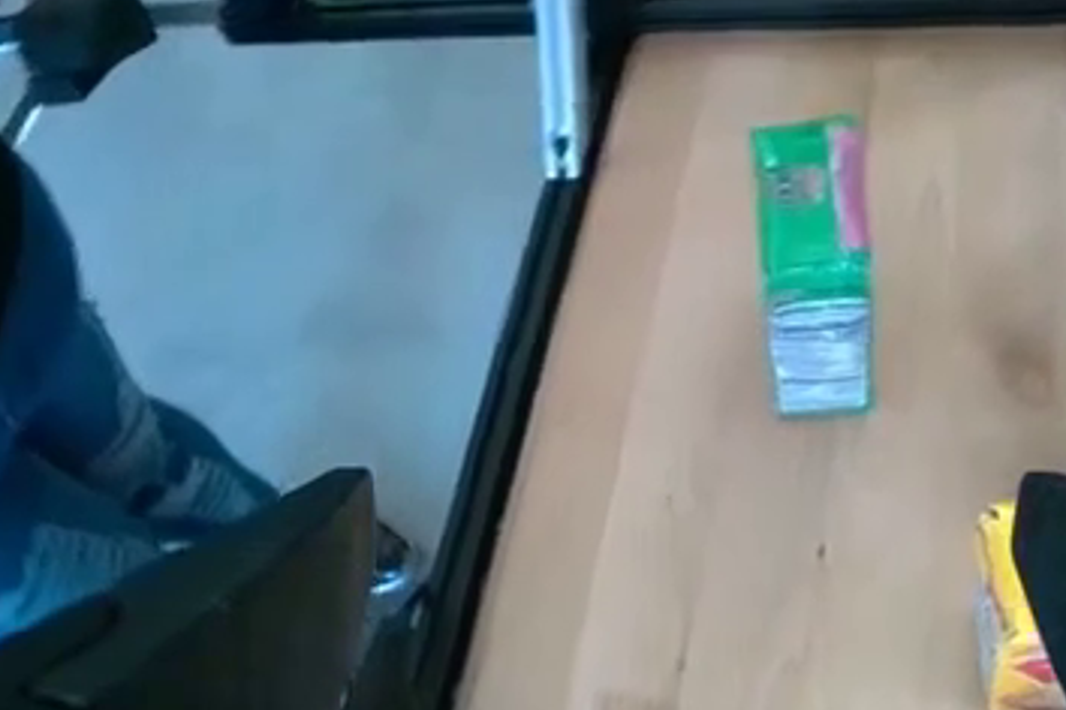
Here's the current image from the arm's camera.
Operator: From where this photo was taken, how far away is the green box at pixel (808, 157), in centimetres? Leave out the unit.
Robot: 35.8
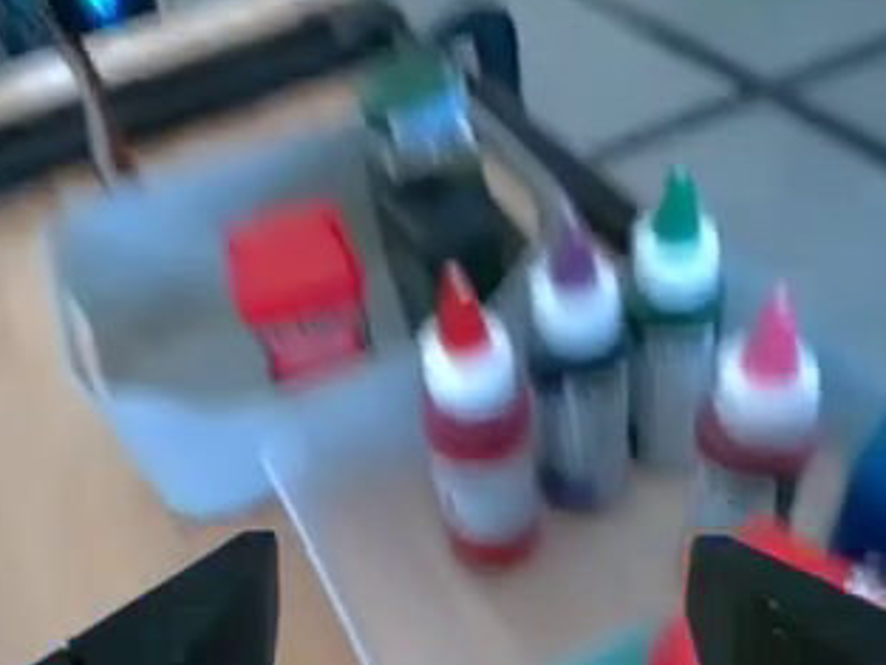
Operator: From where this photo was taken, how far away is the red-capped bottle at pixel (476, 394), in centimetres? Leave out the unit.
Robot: 27.4
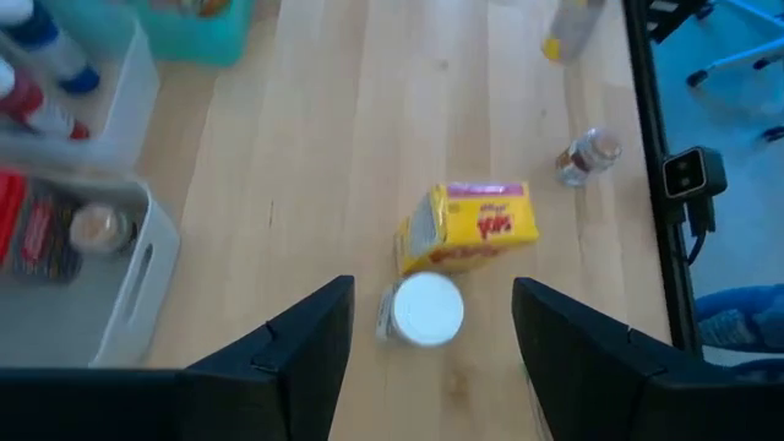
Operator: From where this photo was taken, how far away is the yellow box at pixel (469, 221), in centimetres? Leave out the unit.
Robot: 24.9
